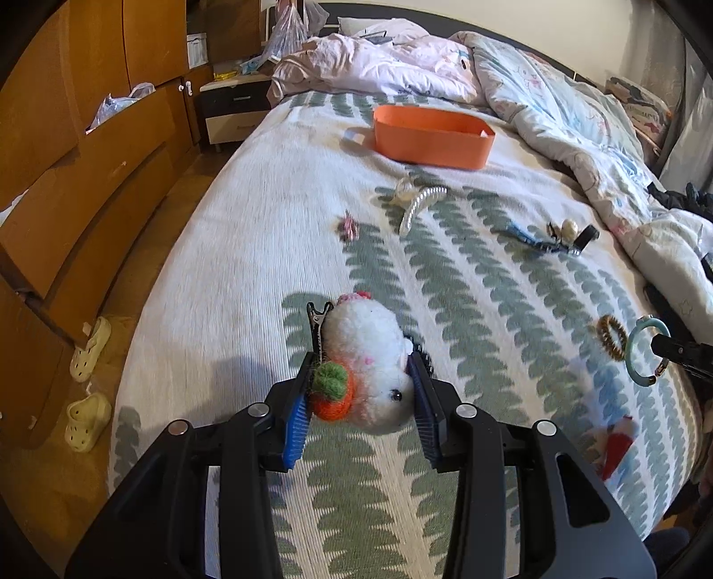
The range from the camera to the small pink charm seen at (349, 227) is 277 mm.
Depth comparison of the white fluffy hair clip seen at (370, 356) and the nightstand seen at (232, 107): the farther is the nightstand.
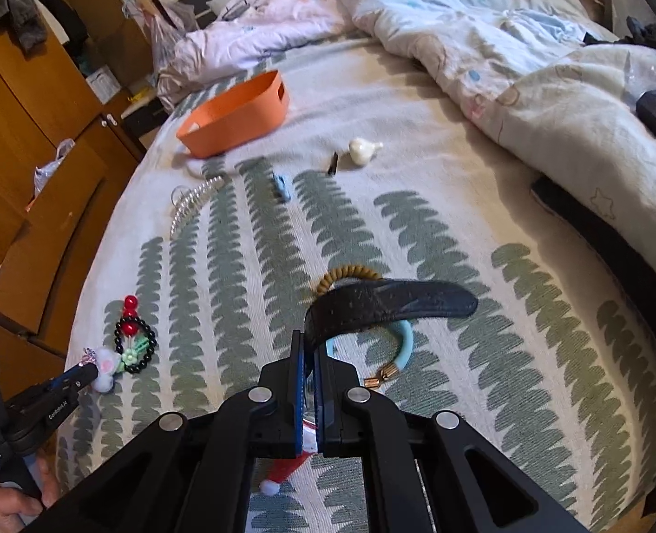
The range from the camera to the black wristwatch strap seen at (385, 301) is 98 mm.
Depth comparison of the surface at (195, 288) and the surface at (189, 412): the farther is the surface at (195, 288).
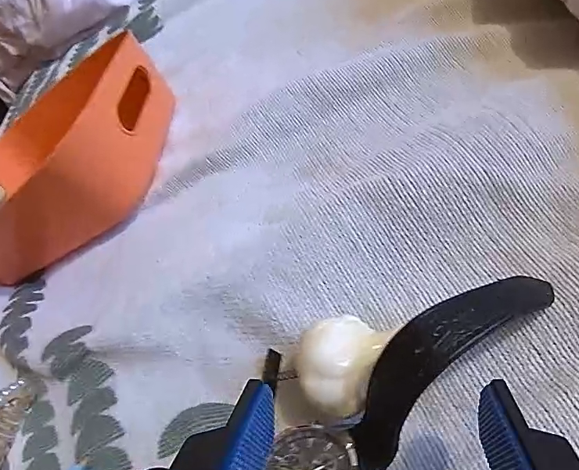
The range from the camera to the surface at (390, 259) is 179 mm.
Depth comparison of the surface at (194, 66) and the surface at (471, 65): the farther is the surface at (194, 66).
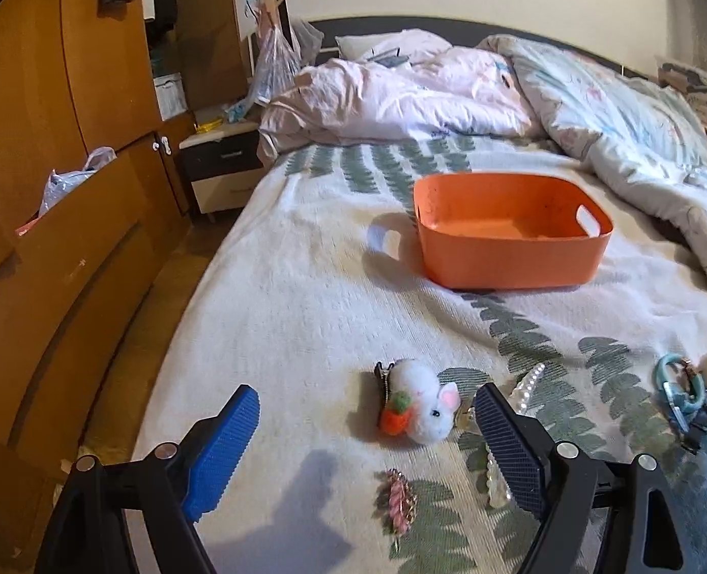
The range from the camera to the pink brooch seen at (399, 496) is 146 mm.
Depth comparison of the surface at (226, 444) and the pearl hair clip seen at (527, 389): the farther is the pearl hair clip seen at (527, 389).
